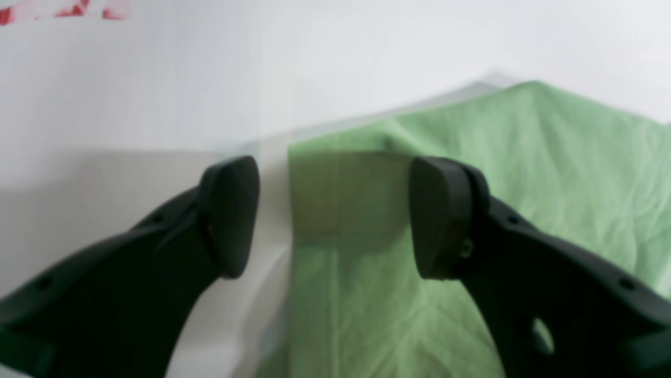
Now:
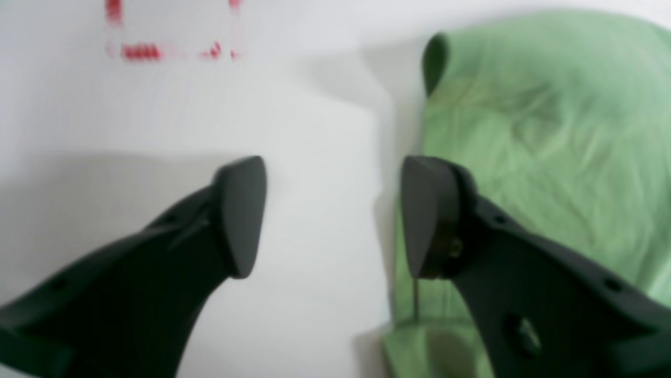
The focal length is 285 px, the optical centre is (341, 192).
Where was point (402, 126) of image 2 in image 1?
[365, 131]
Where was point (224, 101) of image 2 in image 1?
[86, 65]
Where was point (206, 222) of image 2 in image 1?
on the gripper
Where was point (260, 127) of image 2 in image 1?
[148, 113]
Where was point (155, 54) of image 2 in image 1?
out of view
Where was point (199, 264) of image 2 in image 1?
on the gripper
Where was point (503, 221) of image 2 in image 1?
on the gripper
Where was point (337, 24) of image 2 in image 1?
out of view
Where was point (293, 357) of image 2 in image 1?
out of view
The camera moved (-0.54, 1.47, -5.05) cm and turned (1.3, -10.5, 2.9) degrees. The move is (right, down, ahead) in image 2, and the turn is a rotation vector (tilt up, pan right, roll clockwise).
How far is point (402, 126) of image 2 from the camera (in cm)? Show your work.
Match in image 1: (365, 131)
Lens distortion: small
Without the rotation = (365, 131) rotated by (-1.3, 10.5, -2.9) degrees = (416, 133)
Parallax in x = 416 − 402 = 14 px
Pixels from centre = 416 − 341 = 75 px
Depth = (focal length × move right − pixels from centre × move ahead) ÷ parallax = (285 × (-0.54) − 75 × (-5.05)) ÷ 14 = (-153.9 − (-378.75)) ÷ 14 = 224.85 ÷ 14 = 16.1 cm
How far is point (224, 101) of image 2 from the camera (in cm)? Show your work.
Match in image 1: (86, 65)
Lens distortion: small
Without the rotation = (86, 65) rotated by (-1.3, 10.5, -2.9) degrees = (164, 98)
Parallax in x = 164 − 224 = -60 px
Pixels from centre = 164 − 341 = -177 px
Depth = (focal length × move right − pixels from centre × move ahead) ÷ parallax = (285 × (-0.54) − (-177) × (-5.05)) ÷ (-60) = (-153.9 − 893.85) ÷ (-60) = -1047.75 ÷ (-60) = 17.5 cm
